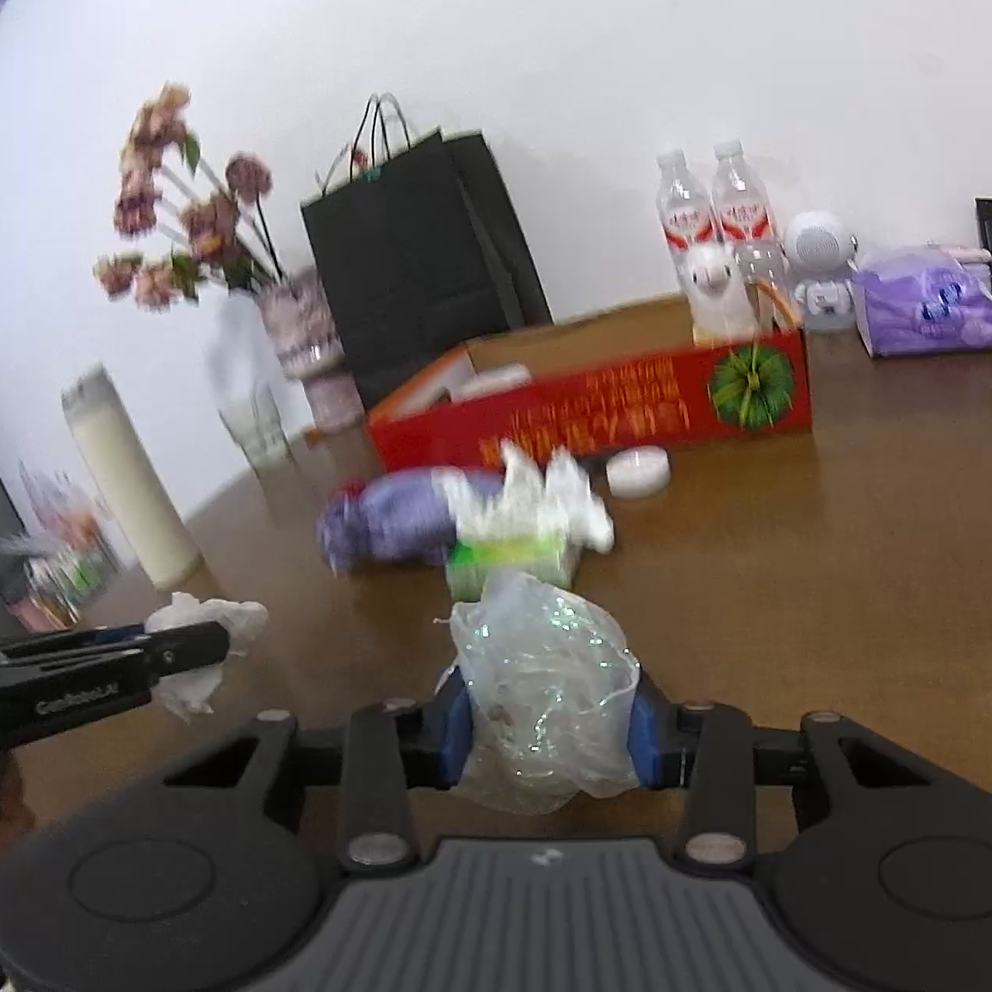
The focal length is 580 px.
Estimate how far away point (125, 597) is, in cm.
49.9
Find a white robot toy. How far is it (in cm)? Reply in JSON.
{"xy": [820, 272], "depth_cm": 51.0}
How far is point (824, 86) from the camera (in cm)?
42.7
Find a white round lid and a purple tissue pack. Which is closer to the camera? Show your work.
White round lid: pixel (638, 472), depth: about 34.4 cm
Purple tissue pack: pixel (928, 297), depth: about 39.2 cm
Comparison: 34.4 < 39.2
Closer: white round lid
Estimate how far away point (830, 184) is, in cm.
49.5
